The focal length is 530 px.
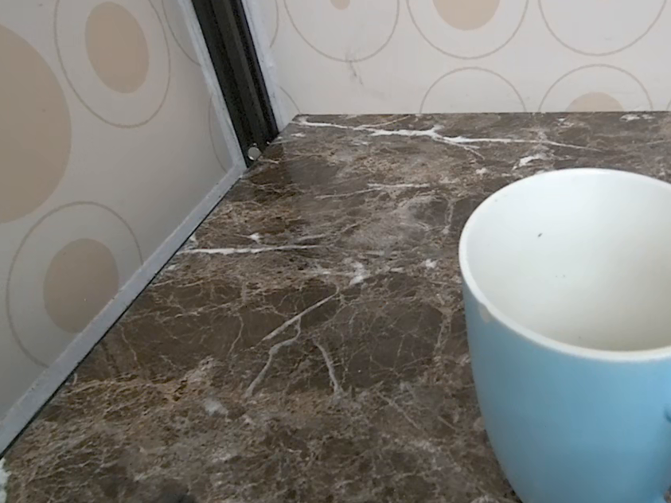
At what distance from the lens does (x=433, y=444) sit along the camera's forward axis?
0.757 ft

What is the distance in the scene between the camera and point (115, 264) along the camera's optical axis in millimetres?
437

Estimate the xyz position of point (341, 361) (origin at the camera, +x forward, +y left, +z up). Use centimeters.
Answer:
(28.0, -0.5, -5.1)

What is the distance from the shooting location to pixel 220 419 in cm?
27.2

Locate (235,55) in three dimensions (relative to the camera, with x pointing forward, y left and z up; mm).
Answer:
(500, 83, 164)

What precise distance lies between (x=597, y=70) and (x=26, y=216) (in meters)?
0.424

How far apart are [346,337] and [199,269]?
12.1cm

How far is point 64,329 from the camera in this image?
0.401 m

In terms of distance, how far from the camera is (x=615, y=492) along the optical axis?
0.152 meters

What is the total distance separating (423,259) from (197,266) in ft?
0.473

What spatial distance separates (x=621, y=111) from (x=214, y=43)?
0.358 metres

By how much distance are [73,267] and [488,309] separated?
0.337m

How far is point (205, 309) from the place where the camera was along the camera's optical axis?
0.335 m

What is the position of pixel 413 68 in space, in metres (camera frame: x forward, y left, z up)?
(0.480, -0.073, 0.157)

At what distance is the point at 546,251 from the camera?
18.9 centimetres

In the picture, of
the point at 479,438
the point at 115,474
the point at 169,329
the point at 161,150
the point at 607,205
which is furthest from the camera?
the point at 161,150

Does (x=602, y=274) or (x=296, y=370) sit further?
(x=296, y=370)

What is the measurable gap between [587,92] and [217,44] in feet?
1.077

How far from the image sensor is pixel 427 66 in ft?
1.554

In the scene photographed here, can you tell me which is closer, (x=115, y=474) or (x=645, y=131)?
(x=115, y=474)

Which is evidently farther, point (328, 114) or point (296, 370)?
point (328, 114)

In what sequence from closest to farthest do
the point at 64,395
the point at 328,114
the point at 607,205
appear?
1. the point at 607,205
2. the point at 64,395
3. the point at 328,114

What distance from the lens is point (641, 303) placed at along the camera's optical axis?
0.577ft
